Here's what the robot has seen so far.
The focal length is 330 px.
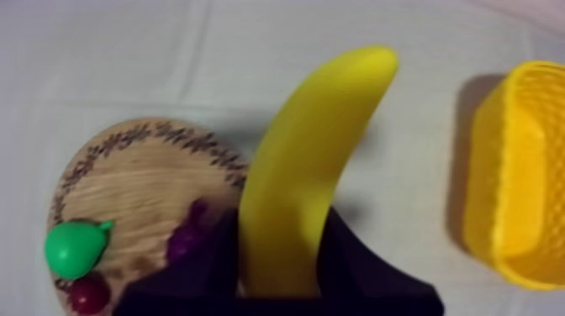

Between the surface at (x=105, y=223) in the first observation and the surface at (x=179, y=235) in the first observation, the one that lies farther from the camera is the surface at (x=105, y=223) in the first observation.
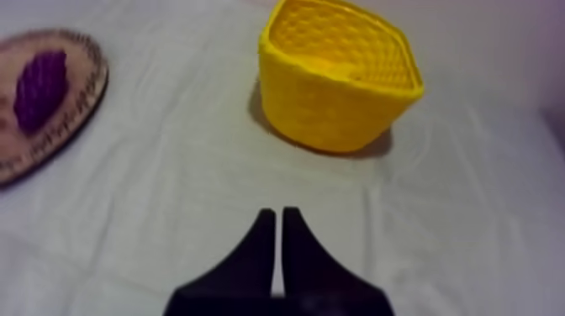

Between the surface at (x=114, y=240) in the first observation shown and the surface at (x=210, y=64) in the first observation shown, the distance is 0.234 m.
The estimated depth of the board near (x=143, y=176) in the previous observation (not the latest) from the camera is 0.339 m.
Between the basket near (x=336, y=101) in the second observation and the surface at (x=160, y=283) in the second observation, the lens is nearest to the surface at (x=160, y=283) in the second observation.
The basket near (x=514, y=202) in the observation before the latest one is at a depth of 0.328 m.
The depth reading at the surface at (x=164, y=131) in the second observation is 0.332 m.
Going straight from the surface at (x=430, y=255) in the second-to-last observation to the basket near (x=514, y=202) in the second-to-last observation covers 0.131 m.
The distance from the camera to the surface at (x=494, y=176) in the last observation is 0.426 m.
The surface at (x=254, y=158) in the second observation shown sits 0.340 m from the camera.
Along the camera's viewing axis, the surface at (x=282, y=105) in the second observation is 0.331 m out.
